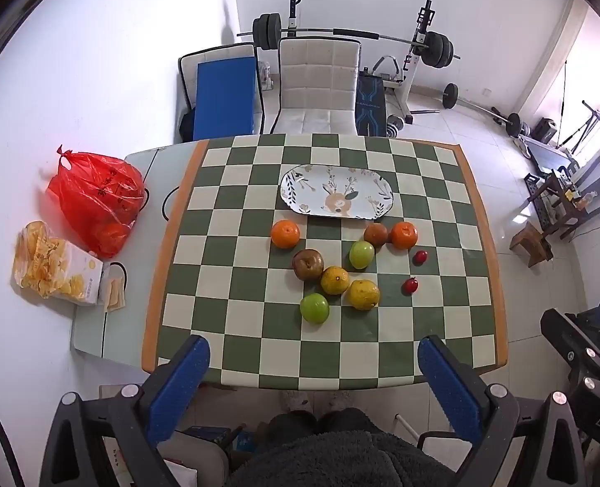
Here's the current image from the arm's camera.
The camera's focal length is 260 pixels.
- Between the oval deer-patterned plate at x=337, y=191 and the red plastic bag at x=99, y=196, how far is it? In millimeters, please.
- Approximately 619 mm.
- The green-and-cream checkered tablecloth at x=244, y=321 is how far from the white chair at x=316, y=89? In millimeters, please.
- Approximately 1189 mm.
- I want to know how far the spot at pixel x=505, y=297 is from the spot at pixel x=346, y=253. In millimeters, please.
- Approximately 1389 mm.
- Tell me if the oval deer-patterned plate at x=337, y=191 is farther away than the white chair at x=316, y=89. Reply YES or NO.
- NO.
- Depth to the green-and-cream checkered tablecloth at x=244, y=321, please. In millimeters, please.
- Approximately 504 mm.
